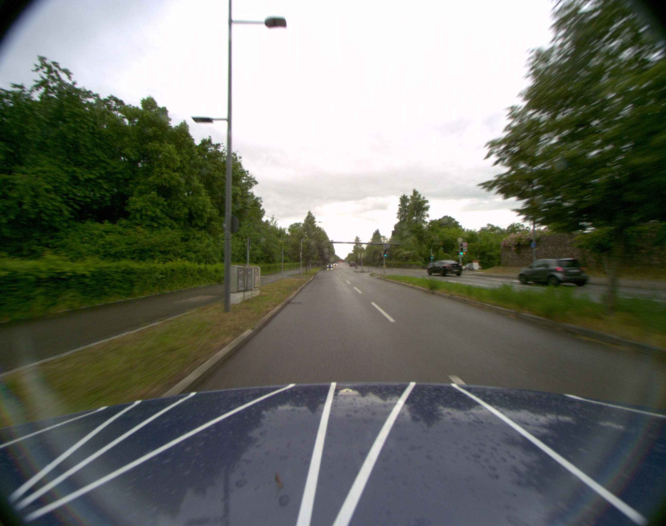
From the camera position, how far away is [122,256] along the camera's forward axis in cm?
1468

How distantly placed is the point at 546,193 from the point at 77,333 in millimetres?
10912

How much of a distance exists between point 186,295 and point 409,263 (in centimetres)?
4512

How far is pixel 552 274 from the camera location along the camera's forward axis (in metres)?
12.5

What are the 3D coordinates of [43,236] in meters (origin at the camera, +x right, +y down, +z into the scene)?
(-17.24, -1.70, 13.85)

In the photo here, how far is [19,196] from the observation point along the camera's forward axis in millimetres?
11954

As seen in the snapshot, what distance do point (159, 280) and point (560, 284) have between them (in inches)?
785

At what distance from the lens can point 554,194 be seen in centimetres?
489

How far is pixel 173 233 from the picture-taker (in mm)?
16830

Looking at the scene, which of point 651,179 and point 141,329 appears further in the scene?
point 141,329

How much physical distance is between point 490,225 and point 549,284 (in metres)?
75.3

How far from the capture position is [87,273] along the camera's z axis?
765cm

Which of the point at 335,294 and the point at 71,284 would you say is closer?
the point at 71,284

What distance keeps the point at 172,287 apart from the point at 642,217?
16.3m

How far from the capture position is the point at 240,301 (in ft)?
29.0

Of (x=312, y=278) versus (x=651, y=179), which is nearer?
(x=651, y=179)

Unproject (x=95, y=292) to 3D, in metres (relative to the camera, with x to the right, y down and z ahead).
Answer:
(-8.21, 0.94, 8.04)

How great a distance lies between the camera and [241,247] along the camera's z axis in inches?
976

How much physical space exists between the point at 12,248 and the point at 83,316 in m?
12.7

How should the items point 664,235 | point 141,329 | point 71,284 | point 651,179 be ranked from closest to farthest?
point 651,179 < point 141,329 < point 71,284 < point 664,235

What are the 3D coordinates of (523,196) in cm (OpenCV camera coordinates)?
(462, -168, 572)

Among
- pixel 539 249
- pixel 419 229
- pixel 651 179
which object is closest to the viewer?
pixel 651 179

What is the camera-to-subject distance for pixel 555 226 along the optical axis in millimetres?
5748
